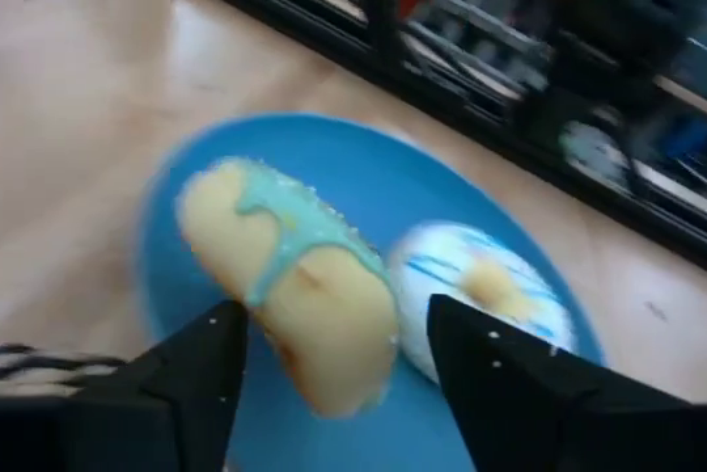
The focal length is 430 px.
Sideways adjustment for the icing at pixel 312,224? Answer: Left: 7 millimeters.
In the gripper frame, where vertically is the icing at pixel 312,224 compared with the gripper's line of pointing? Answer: Up: 23 millimeters.
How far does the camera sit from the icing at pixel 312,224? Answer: About 101 millimeters.
